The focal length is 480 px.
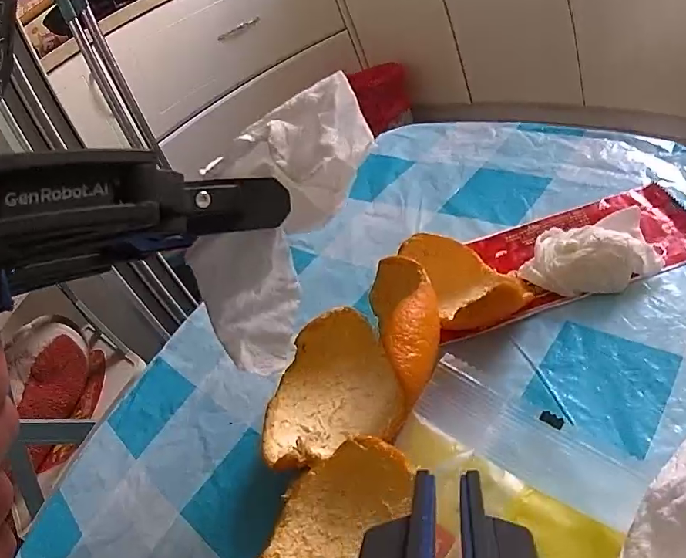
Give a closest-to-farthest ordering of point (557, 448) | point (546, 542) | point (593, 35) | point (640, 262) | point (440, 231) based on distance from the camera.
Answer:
1. point (546, 542)
2. point (557, 448)
3. point (640, 262)
4. point (440, 231)
5. point (593, 35)

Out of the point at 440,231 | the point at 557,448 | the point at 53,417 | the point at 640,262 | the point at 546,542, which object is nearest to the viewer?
the point at 546,542

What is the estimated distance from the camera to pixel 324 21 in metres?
1.404

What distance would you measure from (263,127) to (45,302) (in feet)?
1.687

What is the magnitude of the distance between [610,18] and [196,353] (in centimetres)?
117.5

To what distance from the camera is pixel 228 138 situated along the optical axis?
127.2 cm

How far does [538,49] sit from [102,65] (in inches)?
40.99

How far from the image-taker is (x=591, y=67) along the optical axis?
1.037 metres

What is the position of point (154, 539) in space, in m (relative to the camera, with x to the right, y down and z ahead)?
(-0.098, 0.117, 0.192)

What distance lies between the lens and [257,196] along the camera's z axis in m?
0.161

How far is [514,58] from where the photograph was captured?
3.870 feet

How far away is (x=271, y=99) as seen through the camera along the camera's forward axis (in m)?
1.339

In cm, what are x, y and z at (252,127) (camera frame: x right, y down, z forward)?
(-3.4, -5.4, 16.1)

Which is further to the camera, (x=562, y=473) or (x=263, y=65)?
(x=263, y=65)

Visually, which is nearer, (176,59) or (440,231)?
(440,231)

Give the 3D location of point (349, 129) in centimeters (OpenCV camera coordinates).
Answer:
(0.0, -5.4, 16.7)

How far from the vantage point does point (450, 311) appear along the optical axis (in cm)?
20.3

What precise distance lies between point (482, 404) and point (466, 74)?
4.471ft

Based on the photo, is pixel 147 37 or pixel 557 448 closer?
pixel 557 448

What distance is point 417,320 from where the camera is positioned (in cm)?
18.1

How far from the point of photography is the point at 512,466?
0.499 ft

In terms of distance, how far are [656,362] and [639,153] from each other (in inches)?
6.93

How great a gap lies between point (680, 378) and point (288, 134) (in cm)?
17.1
